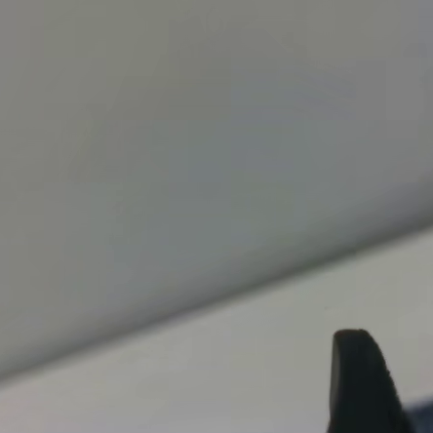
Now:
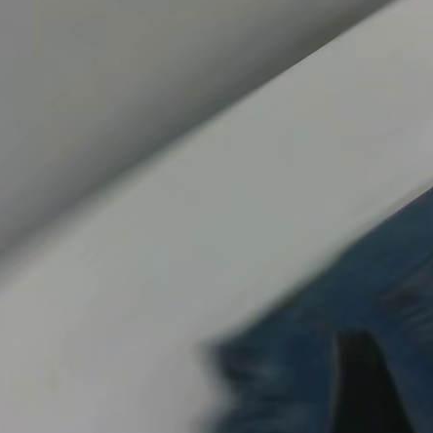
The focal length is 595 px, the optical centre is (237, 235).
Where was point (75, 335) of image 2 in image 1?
[265, 409]
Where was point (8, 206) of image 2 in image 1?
[234, 290]
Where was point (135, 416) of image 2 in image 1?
out of view
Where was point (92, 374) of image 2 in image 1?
out of view
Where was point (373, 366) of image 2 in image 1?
on the gripper
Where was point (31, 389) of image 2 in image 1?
out of view
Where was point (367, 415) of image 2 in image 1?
on the gripper
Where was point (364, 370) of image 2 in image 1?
on the gripper
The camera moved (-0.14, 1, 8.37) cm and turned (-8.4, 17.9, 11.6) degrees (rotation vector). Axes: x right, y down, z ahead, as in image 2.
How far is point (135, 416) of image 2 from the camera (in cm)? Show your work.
Same point in image 1: out of view, so can't triangulate
Estimated depth ≈ 35.0 cm
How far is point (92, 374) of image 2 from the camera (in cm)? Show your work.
Same point in image 1: out of view, so can't triangulate
Estimated depth ≈ 36.7 cm
